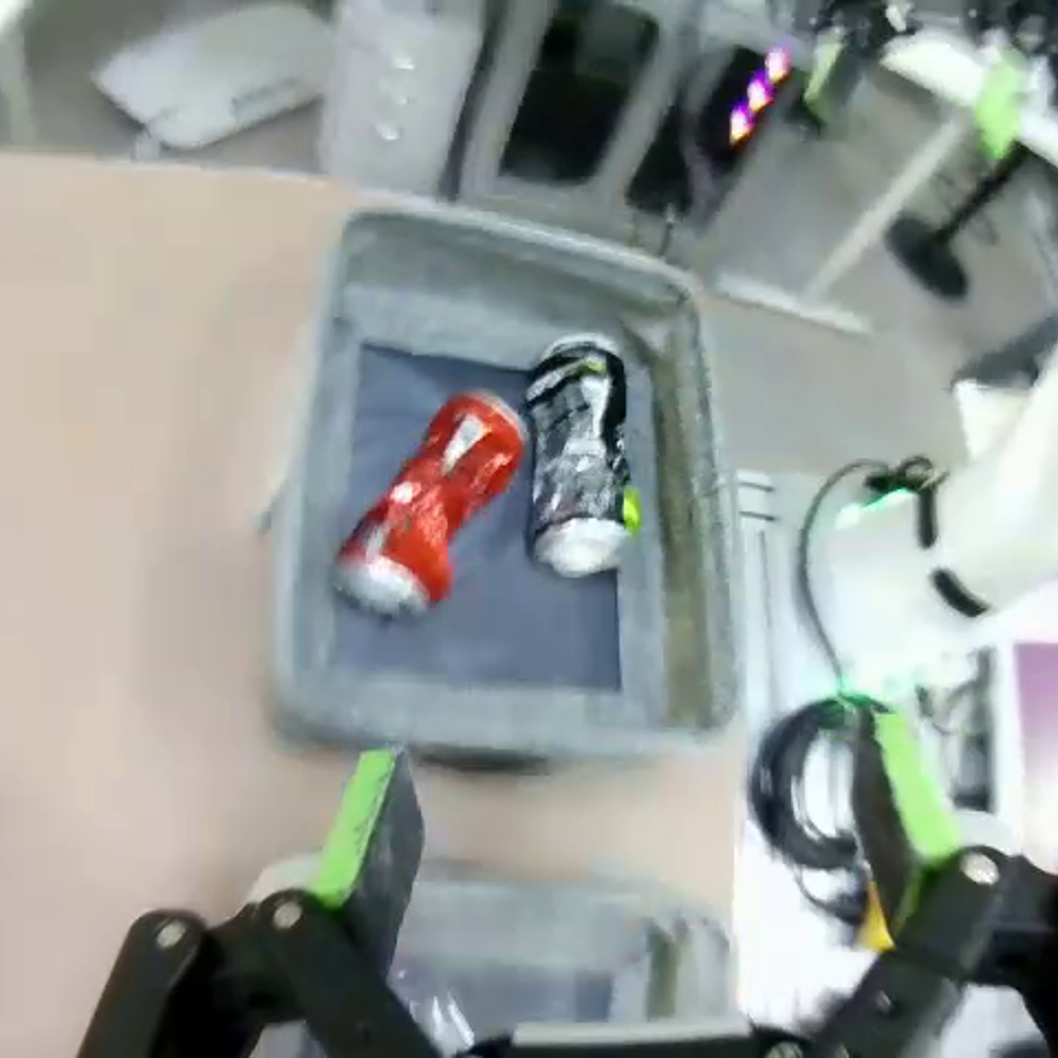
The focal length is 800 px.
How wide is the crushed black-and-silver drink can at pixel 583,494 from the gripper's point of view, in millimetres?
50 mm
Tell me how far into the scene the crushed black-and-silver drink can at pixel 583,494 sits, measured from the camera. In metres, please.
0.419 m
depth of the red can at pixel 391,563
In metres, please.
0.385 m
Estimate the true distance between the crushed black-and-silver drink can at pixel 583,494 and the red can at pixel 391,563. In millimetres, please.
109 mm
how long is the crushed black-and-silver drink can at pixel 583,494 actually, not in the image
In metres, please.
0.141 m
